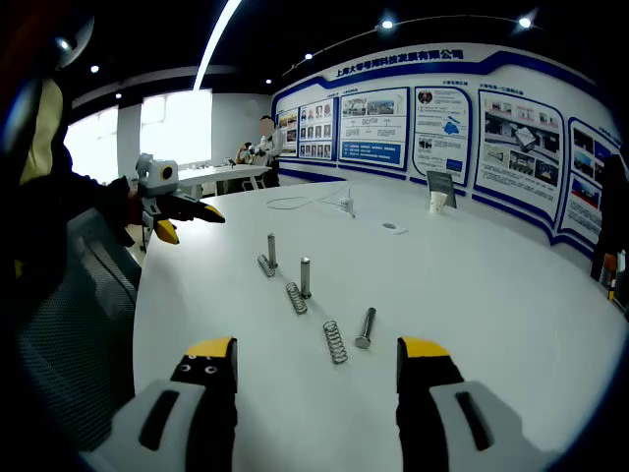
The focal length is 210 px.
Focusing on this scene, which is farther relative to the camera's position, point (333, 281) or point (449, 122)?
point (449, 122)

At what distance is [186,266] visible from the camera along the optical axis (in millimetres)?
322

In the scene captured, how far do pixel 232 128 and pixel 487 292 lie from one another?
498.5 centimetres

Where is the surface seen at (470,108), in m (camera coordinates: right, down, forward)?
(1.446, -1.277, 1.248)

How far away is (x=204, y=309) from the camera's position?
23.5 cm

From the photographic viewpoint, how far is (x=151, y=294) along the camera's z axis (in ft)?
0.793

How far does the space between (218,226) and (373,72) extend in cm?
277.0

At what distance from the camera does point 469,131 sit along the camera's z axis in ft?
4.468

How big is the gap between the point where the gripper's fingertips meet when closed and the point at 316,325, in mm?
107

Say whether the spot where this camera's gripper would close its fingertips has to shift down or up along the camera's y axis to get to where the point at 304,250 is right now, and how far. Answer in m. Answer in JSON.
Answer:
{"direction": "up", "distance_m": 0.048}

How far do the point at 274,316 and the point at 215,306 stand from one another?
0.083m

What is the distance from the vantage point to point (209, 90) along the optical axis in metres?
3.143

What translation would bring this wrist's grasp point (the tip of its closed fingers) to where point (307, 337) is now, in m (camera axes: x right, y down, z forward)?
(-0.016, 0.042, 0.085)

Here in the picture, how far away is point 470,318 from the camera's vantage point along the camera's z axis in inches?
8.77

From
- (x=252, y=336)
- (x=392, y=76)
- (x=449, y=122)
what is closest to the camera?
(x=252, y=336)

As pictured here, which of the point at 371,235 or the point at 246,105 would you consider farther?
the point at 246,105

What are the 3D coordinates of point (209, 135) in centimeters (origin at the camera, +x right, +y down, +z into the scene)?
(-233.9, -233.2, 360.0)

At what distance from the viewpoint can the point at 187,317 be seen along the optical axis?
0.711 feet

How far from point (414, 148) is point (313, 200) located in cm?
180.3

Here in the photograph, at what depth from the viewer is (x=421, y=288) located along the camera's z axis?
0.960 feet

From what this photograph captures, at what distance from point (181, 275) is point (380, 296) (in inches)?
12.74

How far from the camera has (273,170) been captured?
8.516 ft

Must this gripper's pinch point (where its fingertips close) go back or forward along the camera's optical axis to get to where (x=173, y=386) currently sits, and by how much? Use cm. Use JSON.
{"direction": "back", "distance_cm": 7.7}

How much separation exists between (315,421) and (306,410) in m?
0.014

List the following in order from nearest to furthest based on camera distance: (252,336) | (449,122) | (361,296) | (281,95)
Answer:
(252,336), (361,296), (449,122), (281,95)

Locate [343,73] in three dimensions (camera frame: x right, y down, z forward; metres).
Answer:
(0.378, -2.527, 2.305)

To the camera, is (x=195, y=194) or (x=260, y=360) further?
(x=195, y=194)
